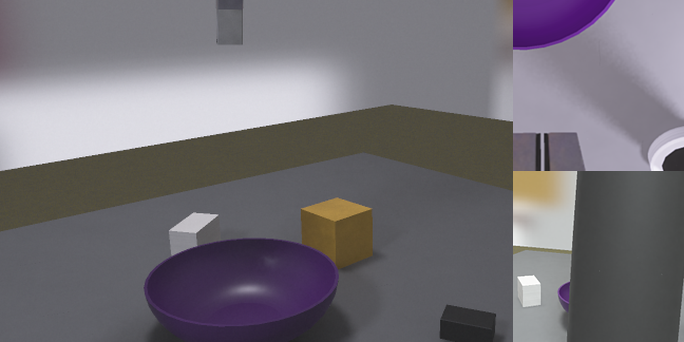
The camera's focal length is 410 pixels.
Is the gap between the camera and pixel (549, 110) smaller than 100 cm?
a) No b) Yes
-> b) Yes
Pixel (586, 71) is how far from the camera?
a) 45.0 cm b) 20.9 cm c) 97.0 cm d) 9.7 cm
-> a) 45.0 cm
How far into the scene is pixel (623, 143), counting from the camera?
a) 52.2 cm b) 26.2 cm
-> a) 52.2 cm
For my depth test, please say which of pixel (560, 40) and pixel (560, 50) is the farther object.
a) pixel (560, 40) b) pixel (560, 50)
-> b) pixel (560, 50)
